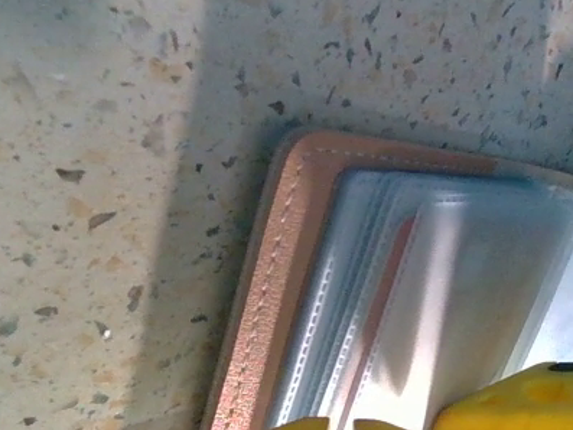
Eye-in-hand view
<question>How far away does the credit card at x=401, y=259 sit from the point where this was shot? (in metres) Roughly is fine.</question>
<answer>About 0.10 metres</answer>
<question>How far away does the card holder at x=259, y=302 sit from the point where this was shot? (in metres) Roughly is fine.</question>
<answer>About 0.09 metres</answer>
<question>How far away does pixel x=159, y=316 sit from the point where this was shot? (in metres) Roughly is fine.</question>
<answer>About 0.09 metres</answer>
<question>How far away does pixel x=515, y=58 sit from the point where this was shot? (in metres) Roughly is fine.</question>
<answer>About 0.11 metres</answer>
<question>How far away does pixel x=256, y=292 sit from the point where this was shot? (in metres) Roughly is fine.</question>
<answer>About 0.09 metres</answer>
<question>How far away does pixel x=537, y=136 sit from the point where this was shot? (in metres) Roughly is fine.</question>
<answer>About 0.13 metres</answer>
